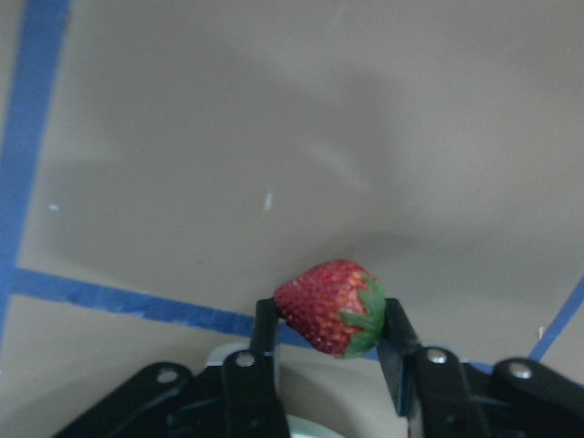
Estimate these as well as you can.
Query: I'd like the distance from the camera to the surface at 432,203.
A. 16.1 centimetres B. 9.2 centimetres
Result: A
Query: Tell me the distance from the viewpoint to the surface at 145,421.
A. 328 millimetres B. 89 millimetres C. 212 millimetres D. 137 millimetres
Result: B
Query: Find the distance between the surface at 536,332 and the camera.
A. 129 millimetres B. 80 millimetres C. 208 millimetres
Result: C
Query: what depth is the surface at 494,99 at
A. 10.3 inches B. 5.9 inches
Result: B
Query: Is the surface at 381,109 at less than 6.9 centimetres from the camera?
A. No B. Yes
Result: A
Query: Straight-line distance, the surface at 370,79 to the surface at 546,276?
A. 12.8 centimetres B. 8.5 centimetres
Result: A
